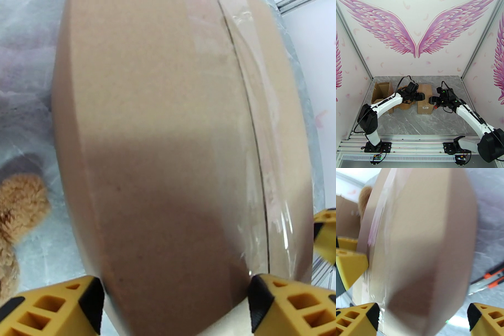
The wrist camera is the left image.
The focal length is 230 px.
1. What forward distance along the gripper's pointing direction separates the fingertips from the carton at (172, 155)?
roughly 1.1 cm
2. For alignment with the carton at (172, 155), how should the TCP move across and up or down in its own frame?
0.4 cm left, 5.5 cm up
